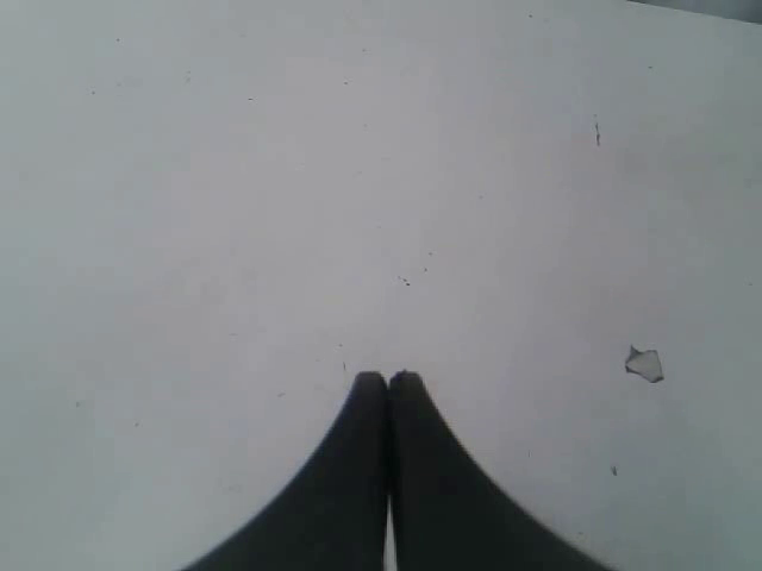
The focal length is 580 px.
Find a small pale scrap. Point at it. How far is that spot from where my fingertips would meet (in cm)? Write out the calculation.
Where the fingertips would meet: at (387, 415), depth ≈ 12.0 cm
Small pale scrap: at (644, 363), depth ≈ 31.9 cm
Ahead = object depth - fingertip depth = 31.9 - 12.0 = 19.9 cm
Right of the fingertips ≈ 14.2 cm
Down from the fingertips ≈ 2.5 cm
Total distance = sqrt(ahead^2 + right^2 + down^2) = sqrt(19.9^2 + 14.2^2 + 2.5^2) = 24.6 cm
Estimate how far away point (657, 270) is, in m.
0.365
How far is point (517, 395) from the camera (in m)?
0.299
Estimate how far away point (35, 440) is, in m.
0.262
